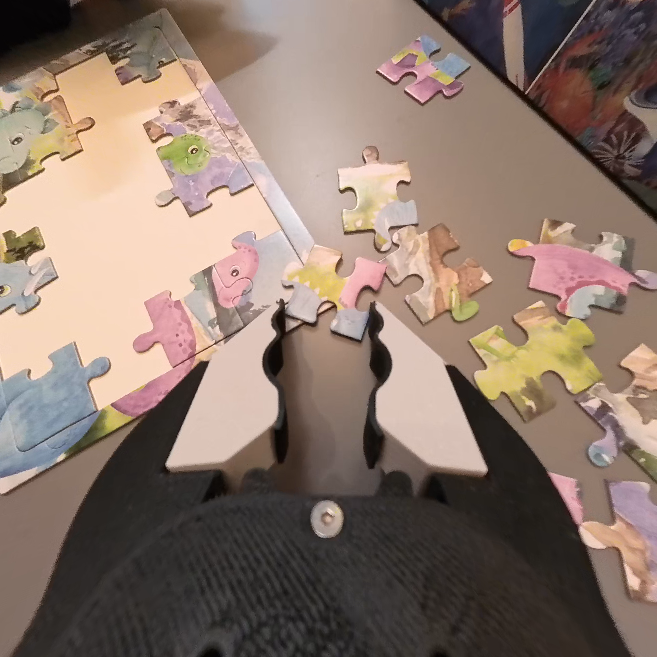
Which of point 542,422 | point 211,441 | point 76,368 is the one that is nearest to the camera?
point 211,441

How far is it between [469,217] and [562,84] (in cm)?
9.5

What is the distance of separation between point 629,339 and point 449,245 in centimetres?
10.1

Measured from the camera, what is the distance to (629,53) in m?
0.14

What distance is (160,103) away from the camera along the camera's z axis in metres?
0.21

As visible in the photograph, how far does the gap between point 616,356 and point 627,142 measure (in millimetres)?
118

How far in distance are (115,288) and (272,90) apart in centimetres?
17.7

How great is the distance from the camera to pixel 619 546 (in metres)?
0.12

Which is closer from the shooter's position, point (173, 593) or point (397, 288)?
point (173, 593)

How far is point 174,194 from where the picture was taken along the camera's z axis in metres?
0.18

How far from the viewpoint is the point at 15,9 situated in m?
0.22

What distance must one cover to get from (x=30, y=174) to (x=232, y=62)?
6.65 inches

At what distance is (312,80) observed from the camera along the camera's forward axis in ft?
0.66

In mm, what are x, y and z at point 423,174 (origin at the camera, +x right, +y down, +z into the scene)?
(60, -97, 175)

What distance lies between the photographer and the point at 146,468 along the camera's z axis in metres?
0.06

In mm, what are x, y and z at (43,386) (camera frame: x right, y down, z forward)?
(-164, 34, 159)

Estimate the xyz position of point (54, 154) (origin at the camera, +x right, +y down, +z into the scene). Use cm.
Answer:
(-20.0, -12.7, 20.1)

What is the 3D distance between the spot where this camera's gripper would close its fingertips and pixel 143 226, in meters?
0.14

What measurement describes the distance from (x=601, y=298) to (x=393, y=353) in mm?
134

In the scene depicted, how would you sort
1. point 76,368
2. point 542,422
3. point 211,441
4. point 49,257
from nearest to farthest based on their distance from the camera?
point 211,441 → point 542,422 → point 76,368 → point 49,257

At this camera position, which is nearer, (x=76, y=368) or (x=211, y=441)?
(x=211, y=441)

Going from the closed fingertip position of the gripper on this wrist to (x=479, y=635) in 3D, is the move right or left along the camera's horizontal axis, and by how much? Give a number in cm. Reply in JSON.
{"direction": "right", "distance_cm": 2.1}

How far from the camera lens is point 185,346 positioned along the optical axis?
158 mm

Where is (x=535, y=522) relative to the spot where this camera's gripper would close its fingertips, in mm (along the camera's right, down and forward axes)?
(40, 52, -99)

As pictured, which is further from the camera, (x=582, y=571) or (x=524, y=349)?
(x=524, y=349)

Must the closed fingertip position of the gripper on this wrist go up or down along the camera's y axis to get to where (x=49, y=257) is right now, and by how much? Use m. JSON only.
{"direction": "up", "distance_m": 0.032}

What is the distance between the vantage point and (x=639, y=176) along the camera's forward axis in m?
0.15
